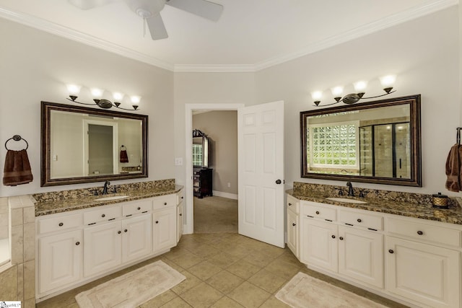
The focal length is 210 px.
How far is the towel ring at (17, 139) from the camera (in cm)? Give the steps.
Edge pixels: (4, 143), (28, 143)
Physical span ~ 26.1 cm
Apparent span = 28 - 4 = 24 px
Depth = focal length * physical span / apparent span = 210 * 26.1 / 24 = 228.4 cm
